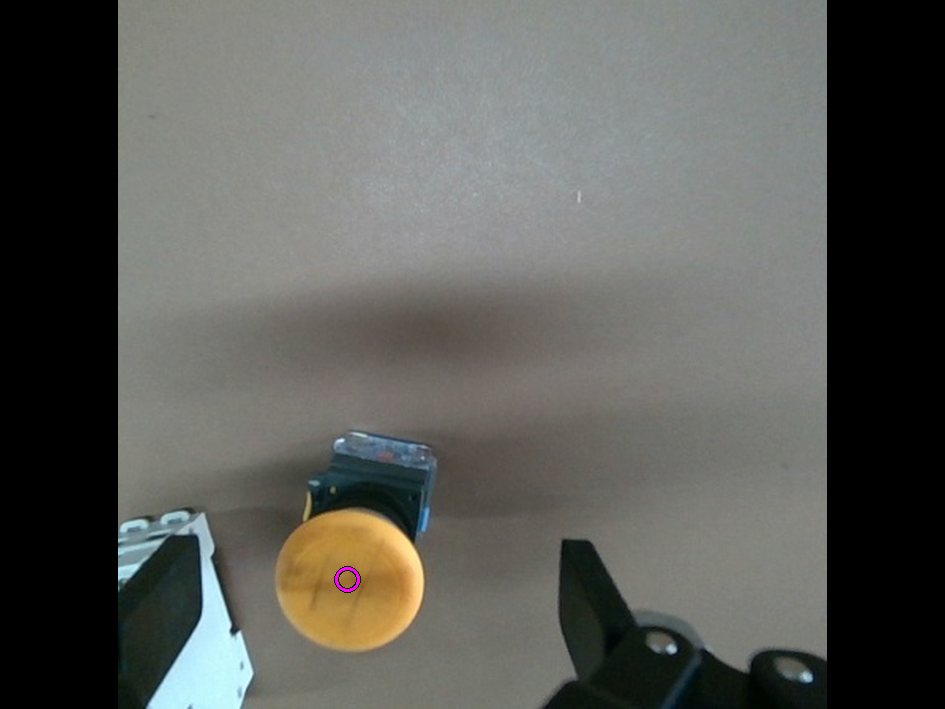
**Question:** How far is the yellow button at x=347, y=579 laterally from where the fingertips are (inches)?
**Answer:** Just about 0.4 inches left.

